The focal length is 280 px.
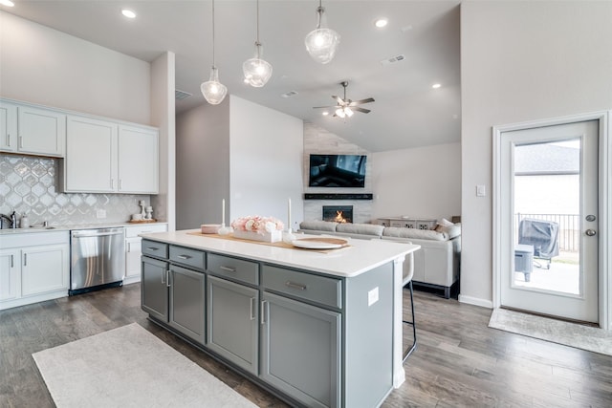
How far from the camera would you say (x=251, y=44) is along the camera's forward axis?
423 cm

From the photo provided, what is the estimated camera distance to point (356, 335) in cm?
145

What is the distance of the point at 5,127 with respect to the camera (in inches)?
129

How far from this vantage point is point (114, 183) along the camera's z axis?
4.18m

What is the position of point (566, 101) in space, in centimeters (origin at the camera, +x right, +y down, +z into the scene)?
(266, -104, 284)

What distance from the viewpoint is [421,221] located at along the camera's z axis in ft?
24.7

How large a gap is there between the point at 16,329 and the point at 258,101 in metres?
5.61

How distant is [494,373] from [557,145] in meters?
2.47

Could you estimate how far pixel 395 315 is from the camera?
187 cm

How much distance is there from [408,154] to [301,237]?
6.48 metres

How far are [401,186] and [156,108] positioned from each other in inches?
252

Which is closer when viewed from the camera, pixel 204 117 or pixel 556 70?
pixel 556 70

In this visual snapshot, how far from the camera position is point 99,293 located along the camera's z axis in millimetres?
3717

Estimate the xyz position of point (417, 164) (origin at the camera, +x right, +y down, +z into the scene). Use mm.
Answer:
(3138, -1104, 7840)

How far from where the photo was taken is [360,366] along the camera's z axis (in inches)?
58.7

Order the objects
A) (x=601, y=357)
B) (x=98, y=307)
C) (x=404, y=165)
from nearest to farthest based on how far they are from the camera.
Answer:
1. (x=601, y=357)
2. (x=98, y=307)
3. (x=404, y=165)

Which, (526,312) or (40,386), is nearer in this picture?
(40,386)

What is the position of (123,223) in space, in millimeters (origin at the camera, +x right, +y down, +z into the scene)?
(-2905, 305, 4438)

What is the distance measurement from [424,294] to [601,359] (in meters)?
1.70

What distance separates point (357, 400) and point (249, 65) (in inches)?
107

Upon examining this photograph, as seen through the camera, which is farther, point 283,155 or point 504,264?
point 283,155

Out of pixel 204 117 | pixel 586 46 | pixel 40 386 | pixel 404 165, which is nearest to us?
pixel 40 386

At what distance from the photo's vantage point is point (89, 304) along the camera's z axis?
3328 millimetres
